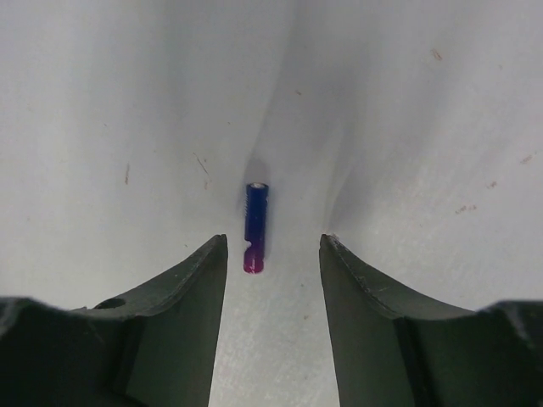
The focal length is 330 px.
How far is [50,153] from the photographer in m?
0.164

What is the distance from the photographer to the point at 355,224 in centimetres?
15.5

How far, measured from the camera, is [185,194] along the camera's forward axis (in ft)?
0.528

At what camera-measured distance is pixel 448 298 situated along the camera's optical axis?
0.527ft

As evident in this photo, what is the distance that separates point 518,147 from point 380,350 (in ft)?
0.392

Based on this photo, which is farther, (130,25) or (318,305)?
(318,305)

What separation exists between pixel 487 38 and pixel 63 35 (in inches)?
6.94

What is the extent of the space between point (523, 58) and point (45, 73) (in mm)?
203

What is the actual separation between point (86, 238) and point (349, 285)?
0.487ft

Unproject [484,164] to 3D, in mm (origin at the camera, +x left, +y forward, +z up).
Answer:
(-88, 139, 18)

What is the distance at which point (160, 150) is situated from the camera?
156mm

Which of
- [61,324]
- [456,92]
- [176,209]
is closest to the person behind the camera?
[61,324]

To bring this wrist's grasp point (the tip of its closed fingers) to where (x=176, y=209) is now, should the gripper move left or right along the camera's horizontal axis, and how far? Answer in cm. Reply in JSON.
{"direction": "left", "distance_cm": 4.8}

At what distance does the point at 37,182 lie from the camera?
0.558ft

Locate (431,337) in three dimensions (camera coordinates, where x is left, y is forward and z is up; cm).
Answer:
(-2.2, 4.6, -1.9)

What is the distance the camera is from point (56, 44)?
0.147 metres

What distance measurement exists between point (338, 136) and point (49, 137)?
14.0cm

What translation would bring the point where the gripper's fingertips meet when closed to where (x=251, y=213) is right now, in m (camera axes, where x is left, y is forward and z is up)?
(0.009, 0.001, 0.013)

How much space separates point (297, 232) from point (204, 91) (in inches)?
3.03

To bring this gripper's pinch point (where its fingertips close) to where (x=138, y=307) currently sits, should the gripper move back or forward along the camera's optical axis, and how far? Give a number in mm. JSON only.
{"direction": "back", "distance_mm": 76}

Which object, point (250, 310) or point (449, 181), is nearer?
point (449, 181)

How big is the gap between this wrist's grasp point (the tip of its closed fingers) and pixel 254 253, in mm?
13

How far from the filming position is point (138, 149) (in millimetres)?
157

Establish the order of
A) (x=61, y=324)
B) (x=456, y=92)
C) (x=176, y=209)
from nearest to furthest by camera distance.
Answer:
(x=61, y=324) → (x=456, y=92) → (x=176, y=209)

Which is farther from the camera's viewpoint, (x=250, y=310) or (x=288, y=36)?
(x=250, y=310)

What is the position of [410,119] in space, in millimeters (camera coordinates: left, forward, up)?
(-56, 137, 36)

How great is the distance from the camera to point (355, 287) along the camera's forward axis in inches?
3.49
